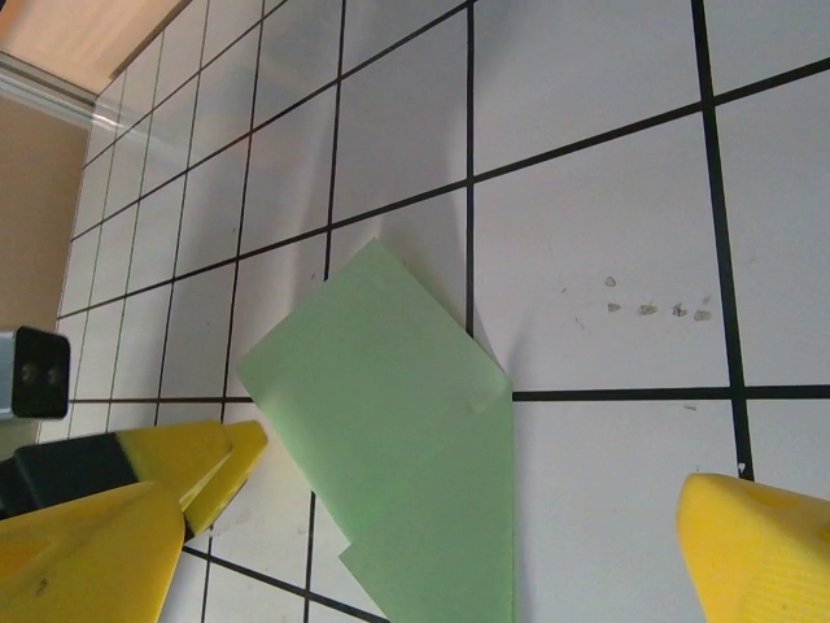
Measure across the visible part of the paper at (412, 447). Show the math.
Real span ≈ 9.5 cm
Endpoints: (321, 499), (511, 393)
Apparent span = √((511 - 321)² + (499 - 393)²) = 218 px
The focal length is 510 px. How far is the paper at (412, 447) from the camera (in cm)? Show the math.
Depth = focal length × real span / apparent span = 510 × 9.5 / 218 = 22.2 cm
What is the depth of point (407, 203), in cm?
26.5
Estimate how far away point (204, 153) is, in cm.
43.3
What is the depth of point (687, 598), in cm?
15.7
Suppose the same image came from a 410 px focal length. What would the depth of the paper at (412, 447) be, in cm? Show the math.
Depth = focal length × real span / apparent span = 410 × 9.5 / 218 = 17.9 cm
